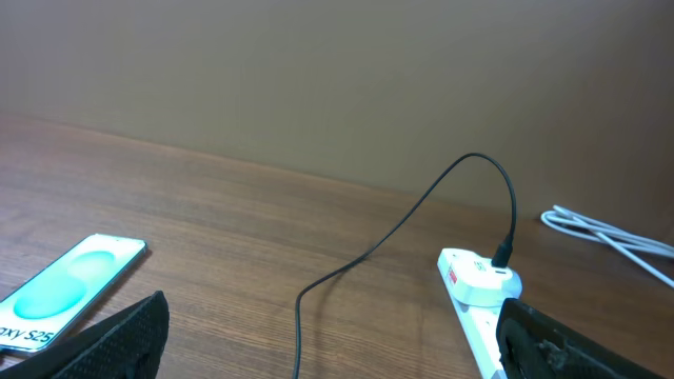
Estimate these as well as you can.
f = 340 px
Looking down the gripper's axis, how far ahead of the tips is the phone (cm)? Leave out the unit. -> 14.2
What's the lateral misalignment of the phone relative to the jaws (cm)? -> left 24.4
